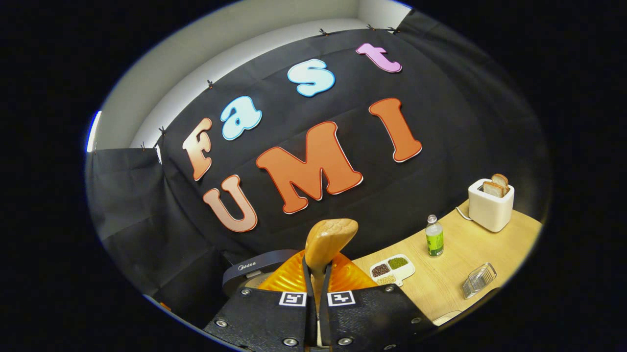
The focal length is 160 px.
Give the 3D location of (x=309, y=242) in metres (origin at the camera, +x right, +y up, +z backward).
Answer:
(-0.003, -0.053, -0.107)

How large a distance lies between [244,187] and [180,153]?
571mm

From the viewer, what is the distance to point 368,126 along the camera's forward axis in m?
0.578

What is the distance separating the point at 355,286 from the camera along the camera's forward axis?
75 millimetres

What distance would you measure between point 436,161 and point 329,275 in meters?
0.757

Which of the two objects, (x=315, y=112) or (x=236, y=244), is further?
(x=236, y=244)

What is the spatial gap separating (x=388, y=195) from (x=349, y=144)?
296 mm

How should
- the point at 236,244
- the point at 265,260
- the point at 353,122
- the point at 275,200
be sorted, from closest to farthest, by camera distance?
the point at 265,260 < the point at 353,122 < the point at 275,200 < the point at 236,244

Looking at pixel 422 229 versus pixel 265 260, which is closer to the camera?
pixel 265 260

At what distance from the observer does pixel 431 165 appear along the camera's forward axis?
56.9cm

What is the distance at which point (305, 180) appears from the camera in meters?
0.628

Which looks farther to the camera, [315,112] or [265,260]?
[315,112]

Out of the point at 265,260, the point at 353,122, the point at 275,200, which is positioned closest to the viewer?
the point at 265,260

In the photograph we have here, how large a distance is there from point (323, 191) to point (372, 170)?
0.730ft

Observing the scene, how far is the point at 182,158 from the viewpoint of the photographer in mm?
715

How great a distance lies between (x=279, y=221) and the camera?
690 millimetres

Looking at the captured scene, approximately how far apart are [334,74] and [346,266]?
77.1 centimetres

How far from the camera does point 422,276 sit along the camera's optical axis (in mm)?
329

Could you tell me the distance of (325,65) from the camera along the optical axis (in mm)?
548

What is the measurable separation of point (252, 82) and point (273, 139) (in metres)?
0.400

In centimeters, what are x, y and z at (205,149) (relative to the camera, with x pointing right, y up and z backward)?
(-57.3, 18.3, -68.0)

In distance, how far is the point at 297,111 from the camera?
1.972ft

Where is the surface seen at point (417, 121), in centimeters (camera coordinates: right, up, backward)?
(47.1, 29.7, -54.5)
